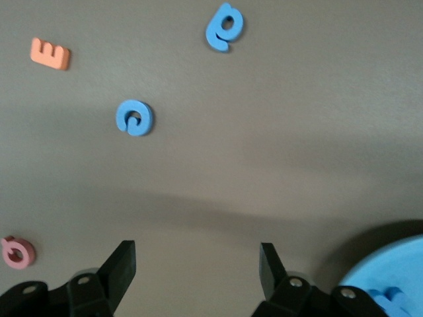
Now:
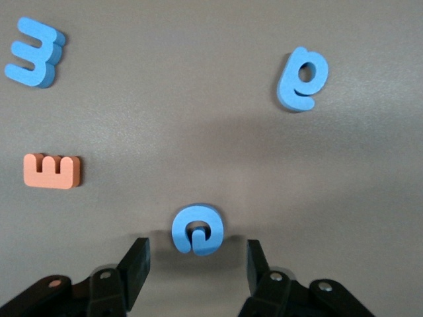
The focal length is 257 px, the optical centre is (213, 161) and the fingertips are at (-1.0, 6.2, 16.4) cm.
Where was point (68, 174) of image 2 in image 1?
[59, 59]
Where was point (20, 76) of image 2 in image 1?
out of view
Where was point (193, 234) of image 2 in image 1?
[129, 119]
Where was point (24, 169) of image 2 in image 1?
[31, 47]
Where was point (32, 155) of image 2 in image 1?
[38, 39]
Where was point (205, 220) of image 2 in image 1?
[139, 112]
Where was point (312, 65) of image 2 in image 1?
[232, 18]
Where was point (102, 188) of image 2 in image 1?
[82, 75]
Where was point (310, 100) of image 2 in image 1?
[226, 44]
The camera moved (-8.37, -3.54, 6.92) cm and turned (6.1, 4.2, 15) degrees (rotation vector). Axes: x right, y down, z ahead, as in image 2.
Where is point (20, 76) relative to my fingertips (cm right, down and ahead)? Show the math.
In image 1: out of view, so can't triangulate
Depth ≈ 15.0 cm
Right of the camera = (x - centre x) × depth / focal length = (20 - 213) × 15.0 / 257 = -11.3 cm
Down from the camera = (y - centre y) × depth / focal length = (76 - 161) × 15.0 / 257 = -5.0 cm
From the fingertips = (right, down, depth) - fingertips = (-11.3, -5.0, 15.0) - (-1.0, 6.2, 16.4) = (-10.3, -11.2, -1.4) cm
Would closing now pinch that exact spot? no
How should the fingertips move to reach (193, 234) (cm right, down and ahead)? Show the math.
In image 1: (129, 119)
Lens distortion: small
Corrected for the turn = (129, 119) rotated by (-6.1, -4.2, -15) degrees = (104, 172)
Shift in x = 104 - 193 = -89 px
Pixels from centre = 104 - 213 = -109 px
Depth = (focal length × move right - pixels from centre × move ahead) / shift = (257 × (-8.37) - (-109) × 6.92) / (-89) = (-2151.09 - (-754.28)) / (-89) = -1396.81 / (-89) = 15.7 cm
Right of the camera = (x - centre x) × depth / focal length = (193 - 213) × 15.7 / 257 = -1.2 cm
Down from the camera = (y - centre y) × depth / focal length = (234 - 161) × 15.7 / 257 = 4.5 cm
From the fingertips = (right, down, depth) - fingertips = (-1.2, 4.5, 15.7) - (-1.0, 6.2, 16.4) = (-0.2, -1.7, -0.7) cm
Would closing now pinch that exact spot? maybe
